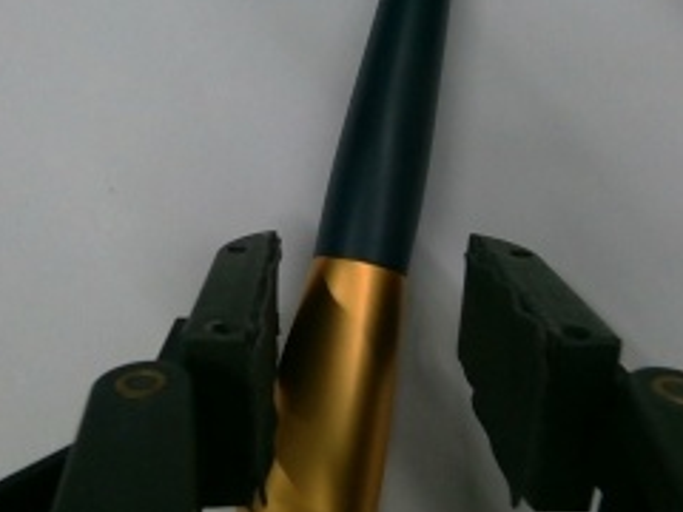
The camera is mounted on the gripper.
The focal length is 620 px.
Question: Please report the distance between the lens and the makeup brush at (388, 180). Report lengths in cm. Answer in JSON.
Answer: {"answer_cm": 9.3}

Question: I'd like the distance from the camera to point (579, 291). Report lengths in cm. Answer in JSON.
Answer: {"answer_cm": 11.8}

Question: How far into the scene is point (453, 430), counting from the camera, in cm? Answer in JSON.
Answer: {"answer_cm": 11.4}

Question: Estimate the distance between the camera and point (678, 140). Report lengths in cm. Answer in JSON.
Answer: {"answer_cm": 12.2}

Question: How far off is point (78, 379) from whoever took this picture, in cm? Answer in JSON.
Answer: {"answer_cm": 11.7}

